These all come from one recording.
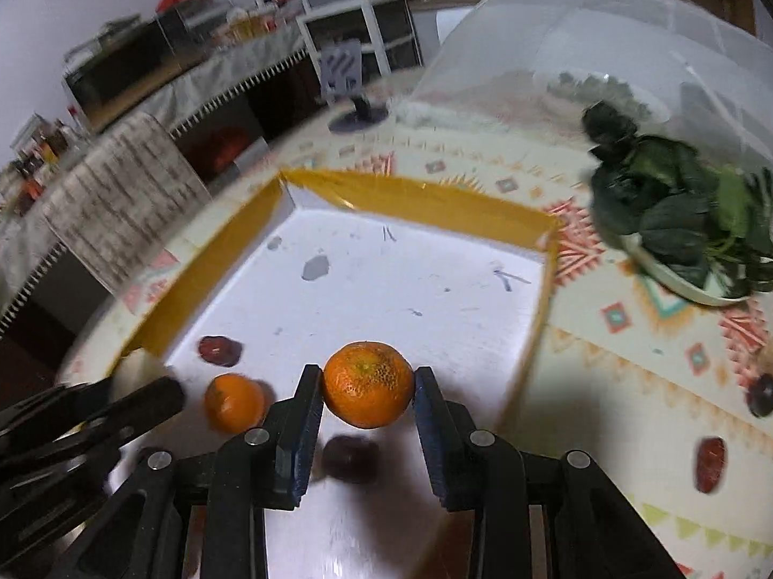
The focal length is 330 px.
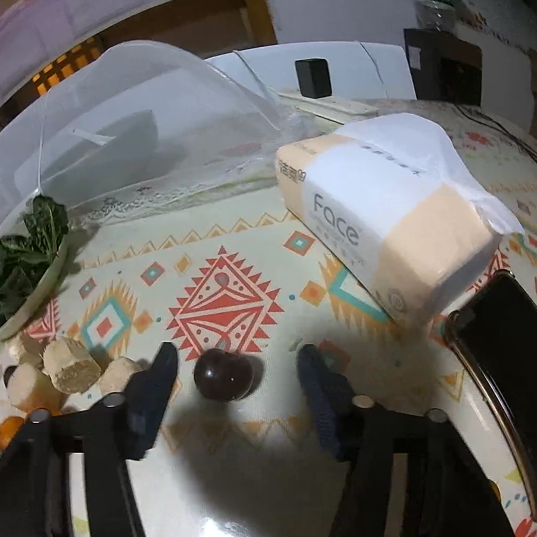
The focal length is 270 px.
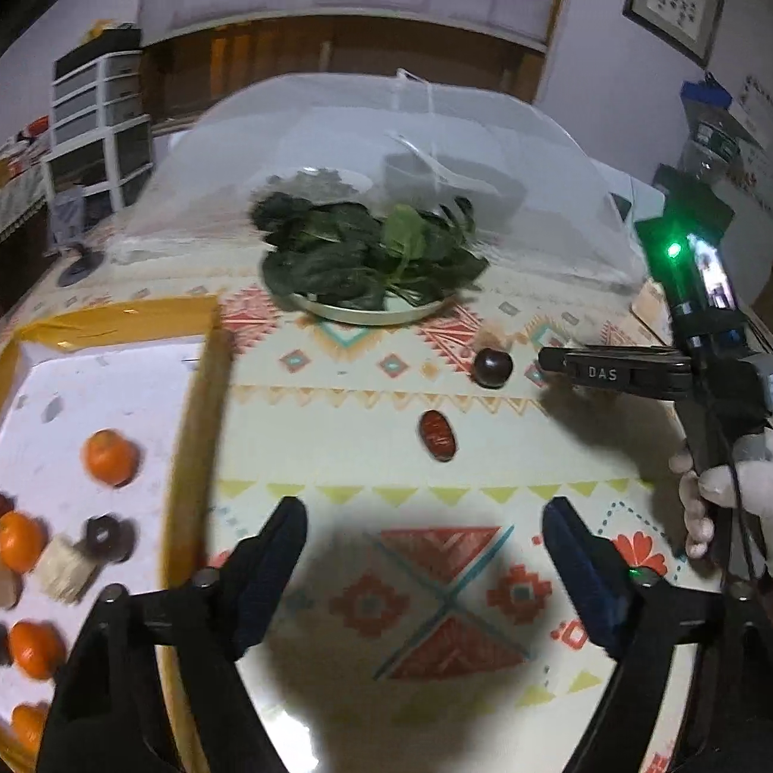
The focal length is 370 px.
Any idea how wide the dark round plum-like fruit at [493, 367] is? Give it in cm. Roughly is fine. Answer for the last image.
3 cm.

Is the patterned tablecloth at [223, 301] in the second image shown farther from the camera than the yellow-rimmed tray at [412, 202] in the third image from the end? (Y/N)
N.

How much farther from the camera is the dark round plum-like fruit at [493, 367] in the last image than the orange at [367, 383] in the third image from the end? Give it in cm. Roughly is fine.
15 cm.

